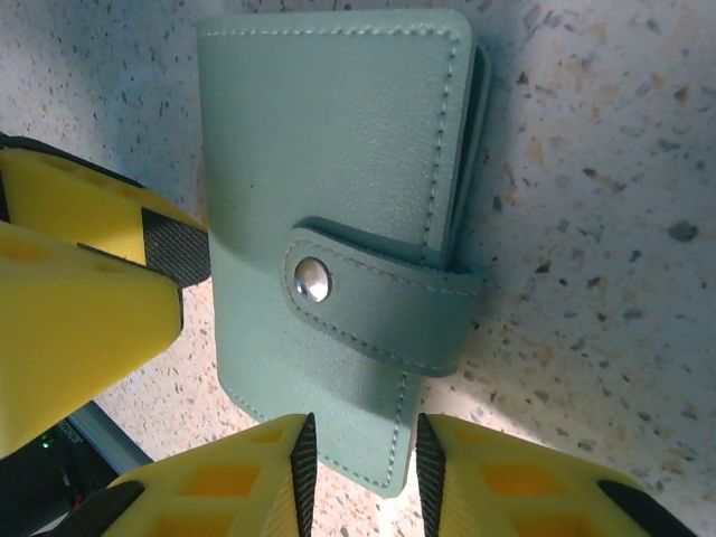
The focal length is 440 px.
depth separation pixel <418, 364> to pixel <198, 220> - 6.6 cm
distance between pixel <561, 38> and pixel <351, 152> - 4.1 cm
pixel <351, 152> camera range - 8.5 cm
